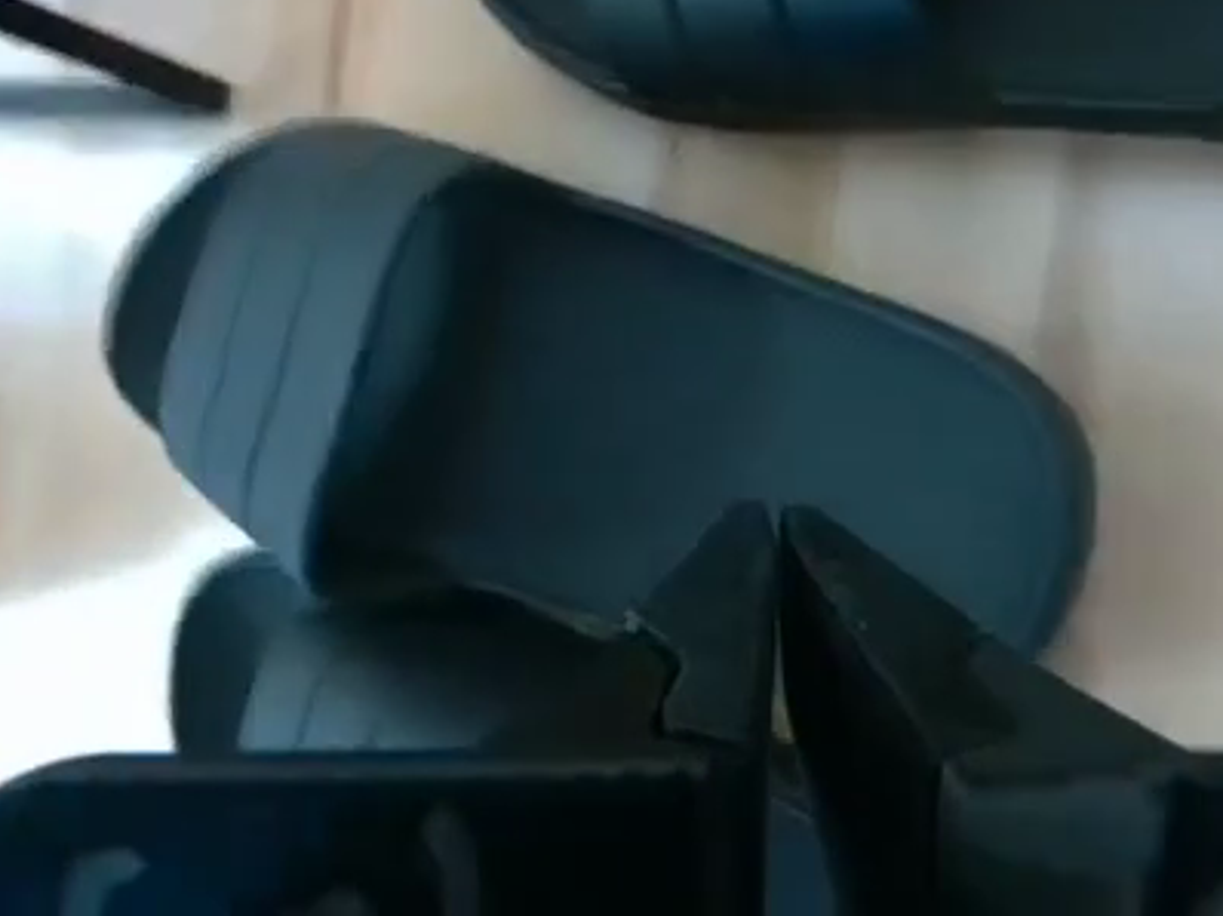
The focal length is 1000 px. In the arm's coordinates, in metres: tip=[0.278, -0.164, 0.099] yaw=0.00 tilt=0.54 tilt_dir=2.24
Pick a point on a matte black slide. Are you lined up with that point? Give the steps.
Matte black slide: at (471, 376)
Going straight down, the gripper lands at: (901, 495)
Gap right in the image ≈ -0.092 m
Gap up in the image ≈ 0.025 m
Image right, in the arm's axes = (cos(yaw), sin(yaw)) = (cos(0.00), sin(0.00)) = (1.000, 0.000)
Image up, in the arm's axes = (-sin(yaw), cos(yaw)) = (0.000, 1.000)
Move = gap right × image right + gap up × image up = -0.092 × (1.000, 0.000) + 0.025 × (0.000, 1.000) = (-0.092, 0.025) m
Goal = tip + move = (0.278, -0.164) + (-0.092, 0.025) = (0.186, -0.139) m
Distance to move = √((-0.092)² + 0.025²) = 0.095 m
Lined up (within 0.02 m)? 0.095 ≥ 0.02, so no
